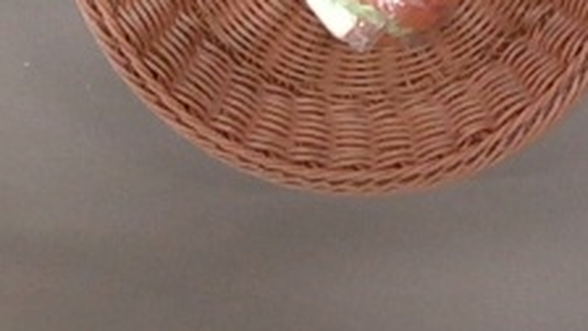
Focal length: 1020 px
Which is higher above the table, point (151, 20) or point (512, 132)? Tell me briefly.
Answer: The one that's higher is point (512, 132).
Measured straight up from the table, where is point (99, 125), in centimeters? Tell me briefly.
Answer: Point (99, 125) is 0.0 centimeters above the table.
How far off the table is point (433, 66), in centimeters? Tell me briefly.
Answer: Measured up from the table, point (433, 66) is at 1.5 centimeters.
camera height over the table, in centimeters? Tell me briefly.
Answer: The camera is 55.5 centimeters above the table.
